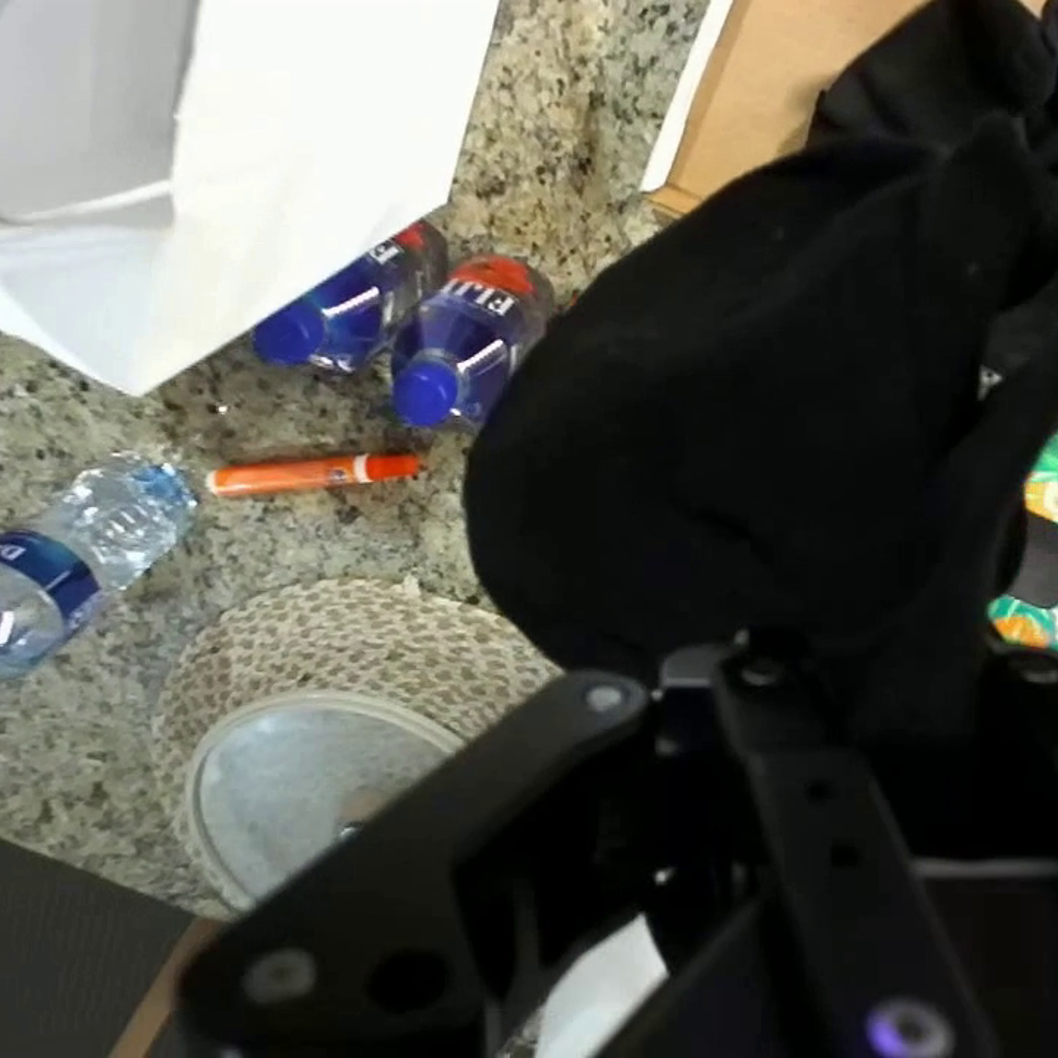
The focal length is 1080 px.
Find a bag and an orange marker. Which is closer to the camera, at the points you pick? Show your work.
Bag: pixel (335, 132), depth ≈ 46.3 cm
Orange marker: pixel (307, 473), depth ≈ 62.8 cm
Comparison: 46.3 < 62.8
Answer: bag
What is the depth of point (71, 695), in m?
0.751
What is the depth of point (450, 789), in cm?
10.5
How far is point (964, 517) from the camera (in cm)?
13.7
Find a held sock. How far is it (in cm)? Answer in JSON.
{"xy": [761, 410], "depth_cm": 14.3}
